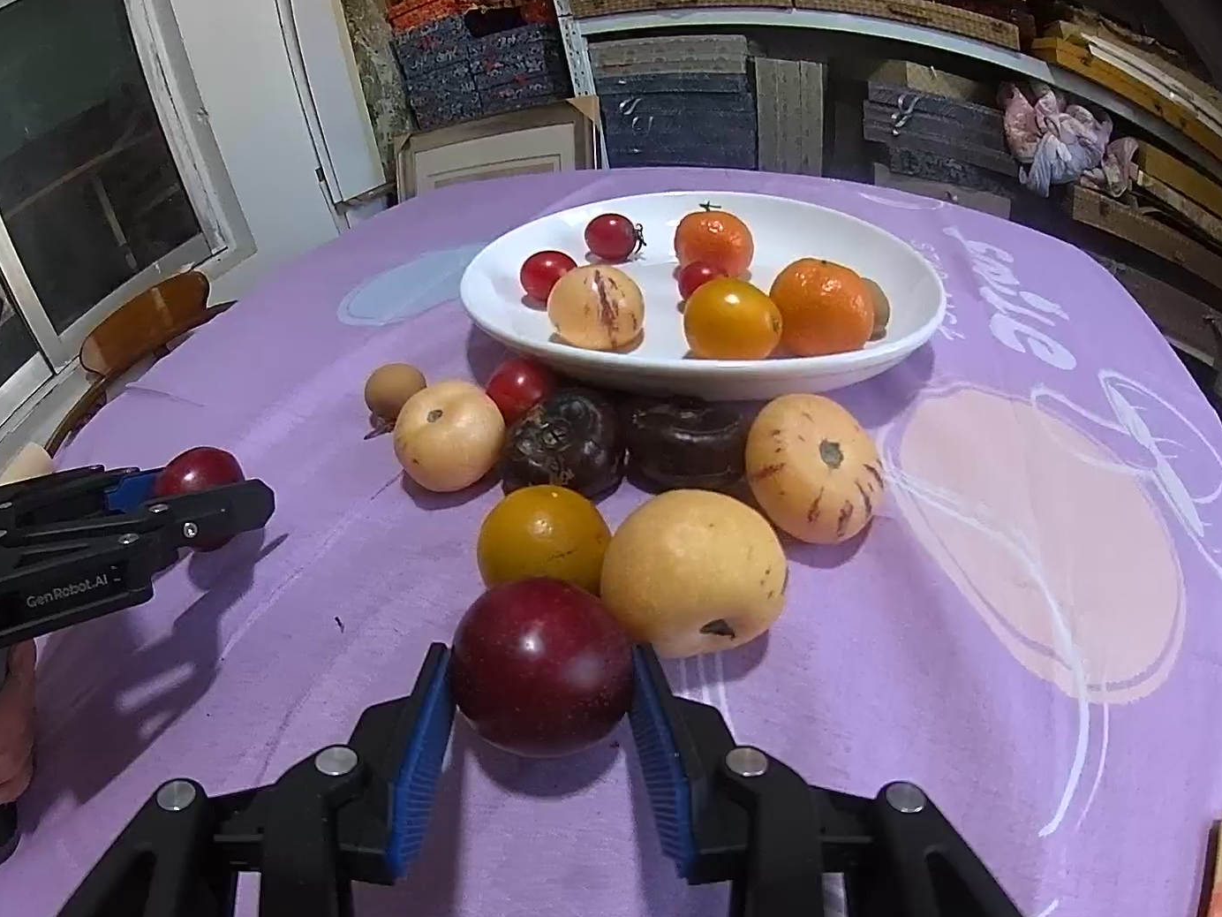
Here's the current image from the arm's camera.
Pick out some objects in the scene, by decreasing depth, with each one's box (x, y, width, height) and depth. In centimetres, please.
1. blue patterned box: [411, 92, 74, 38], 132.5 cm
2. blue patterned box: [404, 62, 70, 31], 119.8 cm
3. blue patterned box: [481, 75, 89, 39], 119.0 cm
4. blue patterned box: [607, 138, 151, 32], 107.9 cm
5. blue patterned box: [601, 95, 156, 34], 99.6 cm
6. blue patterned box: [595, 72, 157, 28], 94.4 cm
7. brown wooden chair: [46, 270, 187, 184], 81.5 cm
8. white oval plate: [461, 192, 486, 208], 30.1 cm
9. small brown longan: [364, 363, 62, 60], 23.9 cm
10. dark brown water chestnut: [502, 387, 123, 111], 18.3 cm
11. dark brown water chestnut: [623, 398, 126, 91], 16.9 cm
12. yellow pear: [600, 489, 188, 168], 11.7 cm

